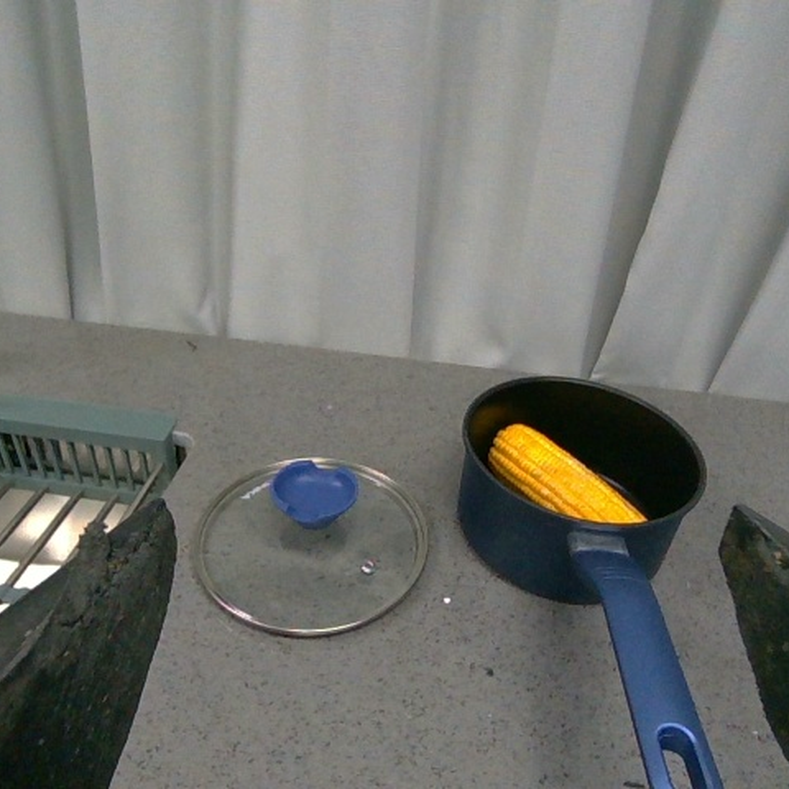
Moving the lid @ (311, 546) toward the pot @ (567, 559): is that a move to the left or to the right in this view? right
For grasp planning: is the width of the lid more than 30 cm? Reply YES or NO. NO.
